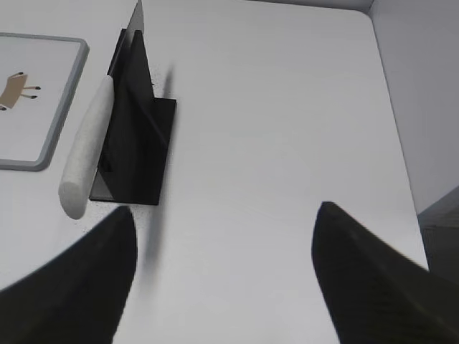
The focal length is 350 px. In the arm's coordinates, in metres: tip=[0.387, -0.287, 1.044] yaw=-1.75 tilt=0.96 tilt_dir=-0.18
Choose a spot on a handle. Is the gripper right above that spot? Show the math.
Handle: at (79, 173)
Going straight down, the gripper lands at: (224, 319)
Error right in the image ≈ -0.106 m
Error up in the image ≈ 0.084 m
Image right, in the arm's axes = (cos(yaw), sin(yaw)) = (cos(-1.75), sin(-1.75)) = (-0.178, -0.984)
Image up, in the arm's axes = (-sin(yaw), cos(yaw)) = (0.984, -0.178)
Move = error right × image right + error up × image up = -0.106 × (-0.178, -0.984) + 0.084 × (0.984, -0.178) = (0.102, 0.089) m
New position = tip + move = (0.387, -0.287) + (0.102, 0.089) = (0.489, -0.198) m
Distance to move = √(0.102² + 0.089²) = 0.135 m
Lined up (within 0.02 m)? 0.135 ≥ 0.02, so no
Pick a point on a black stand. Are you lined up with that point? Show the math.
Black stand: at (131, 168)
Going straight down, the gripper lands at: (224, 319)
Error right in the image ≈ -0.100 m
Error up in the image ≈ 0.148 m
Image right, in the arm's axes = (cos(yaw), sin(yaw)) = (cos(-1.75), sin(-1.75)) = (-0.178, -0.984)
Image up, in the arm's axes = (-sin(yaw), cos(yaw)) = (0.984, -0.178)
Move = error right × image right + error up × image up = -0.100 × (-0.178, -0.984) + 0.148 × (0.984, -0.178) = (0.163, 0.072) m
New position = tip + move = (0.387, -0.287) + (0.163, 0.072) = (0.550, -0.215) m
Distance to move = √(0.163² + 0.072²) = 0.178 m
Lined up (within 0.02 m)? 0.178 ≥ 0.02, so no
